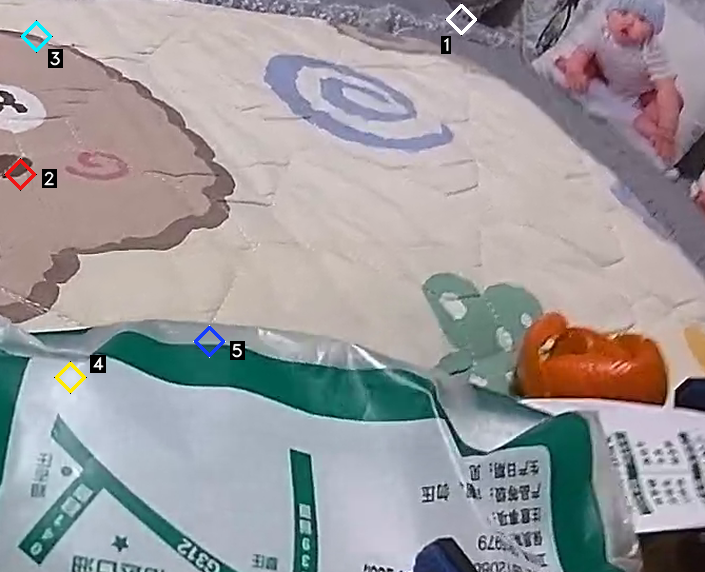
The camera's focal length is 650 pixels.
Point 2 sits 222 millimetres from the camera.
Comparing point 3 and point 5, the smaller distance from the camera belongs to point 5.
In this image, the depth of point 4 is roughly 103 millimetres.
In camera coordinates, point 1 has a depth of 1479 millimetres.
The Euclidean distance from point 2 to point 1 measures 1453 millimetres.
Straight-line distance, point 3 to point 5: 289 millimetres.
